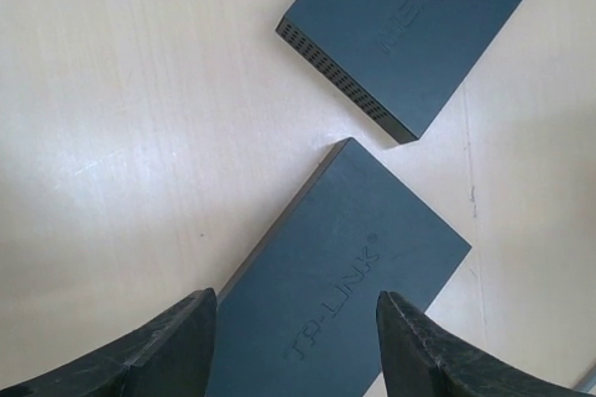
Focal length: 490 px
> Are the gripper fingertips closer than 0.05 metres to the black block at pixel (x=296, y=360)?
nope
